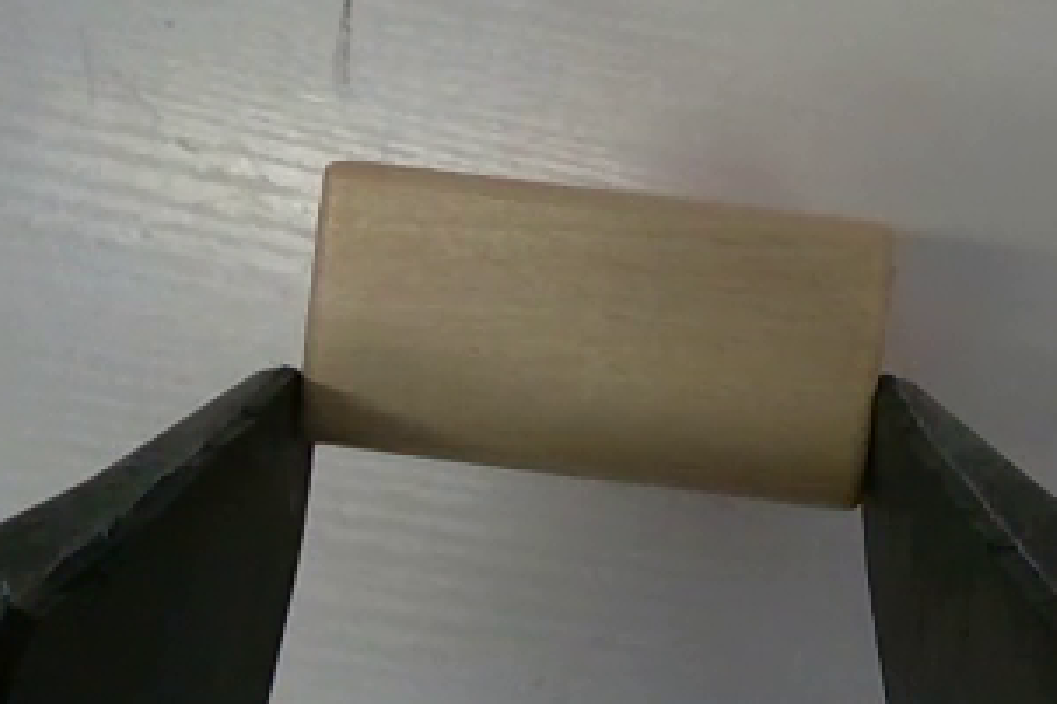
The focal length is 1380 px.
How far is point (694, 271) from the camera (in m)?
0.139
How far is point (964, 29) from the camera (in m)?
0.219
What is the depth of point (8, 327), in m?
0.228
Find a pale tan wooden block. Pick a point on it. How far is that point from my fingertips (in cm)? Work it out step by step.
Where the fingertips would meet: at (582, 412), depth ≈ 14.9 cm
Pale tan wooden block: at (600, 334), depth ≈ 13.9 cm
Forward = object depth − fingertip depth = 13.9 − 14.9 = -1.0 cm
Right of the fingertips ≈ 0.2 cm
Down from the fingertips ≈ -0.9 cm
Distance = √(forward² + right² + down²) = √((-1.0)² + 0.2² + (-0.9)²) = 1.4 cm
